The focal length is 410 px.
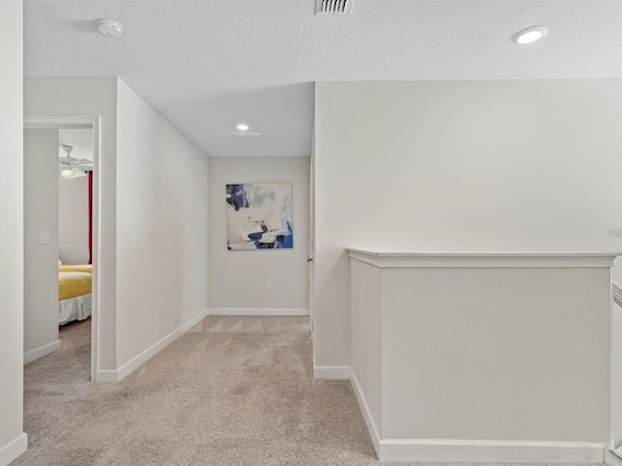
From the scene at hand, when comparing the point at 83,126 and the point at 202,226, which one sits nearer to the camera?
the point at 83,126

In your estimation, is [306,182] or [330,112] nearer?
[330,112]

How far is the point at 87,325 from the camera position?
4.92m

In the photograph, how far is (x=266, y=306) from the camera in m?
5.74

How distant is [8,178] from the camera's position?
5.95 ft

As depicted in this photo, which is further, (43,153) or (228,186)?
(228,186)

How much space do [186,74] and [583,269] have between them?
8.95 ft

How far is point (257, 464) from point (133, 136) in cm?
258

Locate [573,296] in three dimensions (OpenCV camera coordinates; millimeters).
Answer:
(1189, 291, 1886)

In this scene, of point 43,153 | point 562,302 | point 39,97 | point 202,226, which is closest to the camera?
point 562,302

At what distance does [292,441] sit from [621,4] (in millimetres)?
2833

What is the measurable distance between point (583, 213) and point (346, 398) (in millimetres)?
2232

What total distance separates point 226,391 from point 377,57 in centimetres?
245

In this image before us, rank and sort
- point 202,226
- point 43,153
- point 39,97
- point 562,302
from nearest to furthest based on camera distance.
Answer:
point 562,302 < point 39,97 < point 43,153 < point 202,226

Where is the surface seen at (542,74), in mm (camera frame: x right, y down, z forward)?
(1689, -1155, 3026)

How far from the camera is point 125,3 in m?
2.08

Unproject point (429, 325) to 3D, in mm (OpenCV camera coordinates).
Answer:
(553, 431, 1915)

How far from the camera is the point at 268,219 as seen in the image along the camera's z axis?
226 inches

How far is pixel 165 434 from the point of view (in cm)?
211

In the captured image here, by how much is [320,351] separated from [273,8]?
2.30m

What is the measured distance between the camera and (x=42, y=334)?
3.57 m

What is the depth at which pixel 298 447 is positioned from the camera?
6.55 feet

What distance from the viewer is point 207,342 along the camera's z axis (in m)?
4.04
